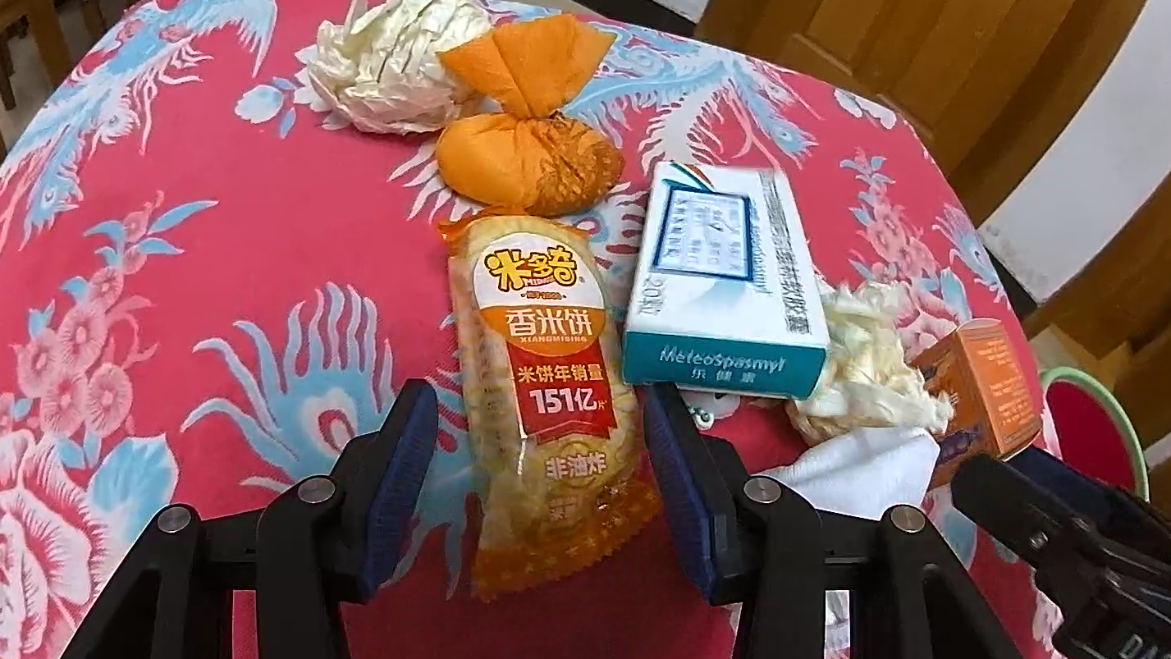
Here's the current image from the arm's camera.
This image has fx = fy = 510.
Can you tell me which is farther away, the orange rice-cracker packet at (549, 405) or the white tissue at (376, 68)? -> The more distant is the white tissue.
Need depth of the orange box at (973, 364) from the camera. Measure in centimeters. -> It's 11.9 cm away.
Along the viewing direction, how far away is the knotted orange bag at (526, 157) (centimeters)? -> 16.1 cm, roughly.
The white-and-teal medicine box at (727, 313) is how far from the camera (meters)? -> 0.114 m.
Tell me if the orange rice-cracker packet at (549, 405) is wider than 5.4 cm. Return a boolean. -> False
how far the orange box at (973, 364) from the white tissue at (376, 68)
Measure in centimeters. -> 22.5 cm
